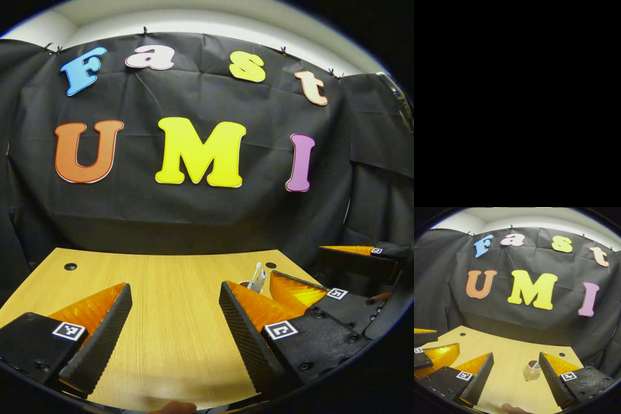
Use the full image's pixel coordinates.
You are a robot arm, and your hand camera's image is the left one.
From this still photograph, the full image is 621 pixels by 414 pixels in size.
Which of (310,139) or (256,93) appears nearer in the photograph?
(256,93)

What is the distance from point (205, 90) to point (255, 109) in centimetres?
17.2

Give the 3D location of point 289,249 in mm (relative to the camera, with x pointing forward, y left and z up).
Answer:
(658, -330, -183)

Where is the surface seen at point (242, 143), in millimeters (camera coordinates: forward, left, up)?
(526, -113, 216)

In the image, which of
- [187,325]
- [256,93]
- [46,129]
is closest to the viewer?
[187,325]

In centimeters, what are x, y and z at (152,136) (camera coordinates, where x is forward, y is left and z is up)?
(46.7, 14.6, 22.7)

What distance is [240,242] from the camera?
60.8cm

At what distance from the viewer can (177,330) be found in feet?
0.859

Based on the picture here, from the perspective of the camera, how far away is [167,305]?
329mm

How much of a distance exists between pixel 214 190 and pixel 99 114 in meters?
0.436

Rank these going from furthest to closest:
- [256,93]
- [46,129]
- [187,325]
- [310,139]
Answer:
[310,139] → [256,93] → [46,129] → [187,325]

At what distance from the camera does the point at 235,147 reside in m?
0.524

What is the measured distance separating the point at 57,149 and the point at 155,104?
32.8cm

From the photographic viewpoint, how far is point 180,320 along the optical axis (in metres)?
0.289

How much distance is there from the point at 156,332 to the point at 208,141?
0.542m

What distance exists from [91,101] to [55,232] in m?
0.497

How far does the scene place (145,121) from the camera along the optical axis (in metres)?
0.449

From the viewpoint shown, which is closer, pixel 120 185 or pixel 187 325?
pixel 187 325

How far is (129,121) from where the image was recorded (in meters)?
0.439

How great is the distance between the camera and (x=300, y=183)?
0.596 meters

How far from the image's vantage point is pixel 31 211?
0.412 m

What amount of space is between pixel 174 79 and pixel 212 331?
0.719 meters

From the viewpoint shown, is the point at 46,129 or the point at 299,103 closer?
the point at 46,129
